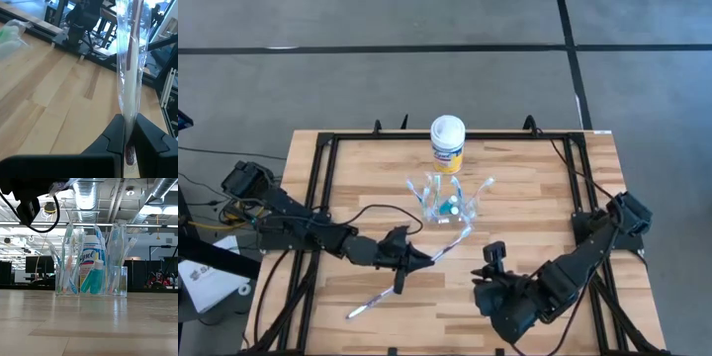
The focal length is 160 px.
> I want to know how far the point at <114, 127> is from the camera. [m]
Roughly 0.081 metres
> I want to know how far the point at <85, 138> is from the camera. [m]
Roughly 0.319 metres
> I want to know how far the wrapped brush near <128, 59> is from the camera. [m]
Roughly 0.099 metres
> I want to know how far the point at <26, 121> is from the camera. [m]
Roughly 0.310 metres
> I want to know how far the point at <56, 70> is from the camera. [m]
Roughly 0.474 metres
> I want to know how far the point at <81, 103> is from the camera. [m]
Roughly 0.400 metres
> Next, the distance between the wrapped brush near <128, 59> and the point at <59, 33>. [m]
Roughly 0.627 metres
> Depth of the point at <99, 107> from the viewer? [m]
Roughly 0.410 metres
